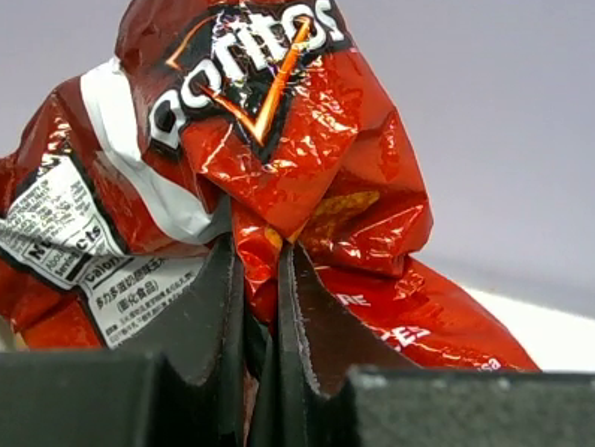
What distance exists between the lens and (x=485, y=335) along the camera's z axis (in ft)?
0.473

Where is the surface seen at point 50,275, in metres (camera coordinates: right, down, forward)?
(-0.075, 0.016, 0.176)

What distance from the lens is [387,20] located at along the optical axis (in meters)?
0.538

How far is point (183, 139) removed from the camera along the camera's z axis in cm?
12.7

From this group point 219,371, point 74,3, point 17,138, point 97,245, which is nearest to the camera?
point 219,371

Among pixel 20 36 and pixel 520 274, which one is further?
pixel 520 274

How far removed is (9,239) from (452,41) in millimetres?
471

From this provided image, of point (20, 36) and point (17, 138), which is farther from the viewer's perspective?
point (17, 138)

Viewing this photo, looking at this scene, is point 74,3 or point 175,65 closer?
point 175,65

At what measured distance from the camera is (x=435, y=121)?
0.615 m

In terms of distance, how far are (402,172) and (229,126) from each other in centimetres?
4.5

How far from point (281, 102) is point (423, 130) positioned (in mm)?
523

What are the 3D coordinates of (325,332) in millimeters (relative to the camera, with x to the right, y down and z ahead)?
(4, 16, 87)

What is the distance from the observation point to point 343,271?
0.148 meters

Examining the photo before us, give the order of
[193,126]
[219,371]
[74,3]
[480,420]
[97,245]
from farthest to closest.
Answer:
1. [74,3]
2. [97,245]
3. [193,126]
4. [219,371]
5. [480,420]

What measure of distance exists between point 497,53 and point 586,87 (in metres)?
0.093

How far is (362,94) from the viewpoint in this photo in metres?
0.133

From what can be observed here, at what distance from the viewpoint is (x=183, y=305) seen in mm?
98

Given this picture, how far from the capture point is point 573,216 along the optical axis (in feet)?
2.234

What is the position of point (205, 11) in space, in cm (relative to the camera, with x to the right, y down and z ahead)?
(-2.1, -4.8, 12.8)

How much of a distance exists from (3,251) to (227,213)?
0.085 m

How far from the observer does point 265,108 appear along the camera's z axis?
126 millimetres

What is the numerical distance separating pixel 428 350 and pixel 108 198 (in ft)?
0.297
